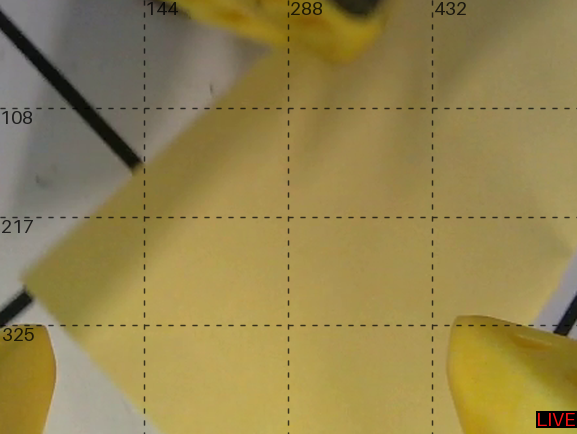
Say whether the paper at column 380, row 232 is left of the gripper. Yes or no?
No.
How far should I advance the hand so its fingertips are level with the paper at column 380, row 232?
0.043 m.
